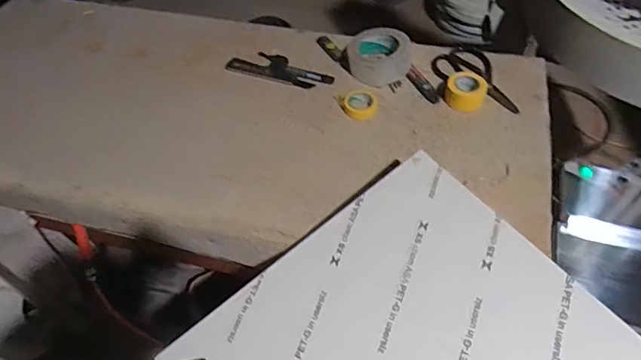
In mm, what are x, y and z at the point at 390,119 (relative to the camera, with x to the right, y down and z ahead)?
(119, -104, 794)

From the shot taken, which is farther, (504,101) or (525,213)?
(504,101)

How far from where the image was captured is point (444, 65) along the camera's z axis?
87.1 cm

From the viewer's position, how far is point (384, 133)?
77.5cm

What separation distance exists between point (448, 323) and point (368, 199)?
190 millimetres

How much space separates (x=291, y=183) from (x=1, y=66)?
647 mm

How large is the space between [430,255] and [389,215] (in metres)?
0.076

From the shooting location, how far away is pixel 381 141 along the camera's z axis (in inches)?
30.05

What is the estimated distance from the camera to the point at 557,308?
0.520 metres

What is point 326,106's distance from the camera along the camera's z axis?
0.824m

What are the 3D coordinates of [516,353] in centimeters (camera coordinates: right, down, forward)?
(21.4, 18.9, 50.6)

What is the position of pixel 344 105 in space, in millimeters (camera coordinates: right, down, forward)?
(42, -132, 815)

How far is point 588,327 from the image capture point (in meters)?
0.506

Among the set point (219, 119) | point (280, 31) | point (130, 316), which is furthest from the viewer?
point (130, 316)

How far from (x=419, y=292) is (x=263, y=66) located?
54.2 cm

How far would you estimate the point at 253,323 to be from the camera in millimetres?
579

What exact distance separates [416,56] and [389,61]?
6.0cm

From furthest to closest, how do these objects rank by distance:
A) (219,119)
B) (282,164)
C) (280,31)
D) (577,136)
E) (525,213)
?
(577,136) > (280,31) > (219,119) > (282,164) > (525,213)

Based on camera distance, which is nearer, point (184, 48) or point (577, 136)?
point (184, 48)

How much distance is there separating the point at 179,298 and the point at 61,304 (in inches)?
14.05

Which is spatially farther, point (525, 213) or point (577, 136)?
point (577, 136)

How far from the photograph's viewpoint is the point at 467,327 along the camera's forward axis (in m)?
0.528

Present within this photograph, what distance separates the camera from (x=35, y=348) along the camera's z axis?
1.375 metres
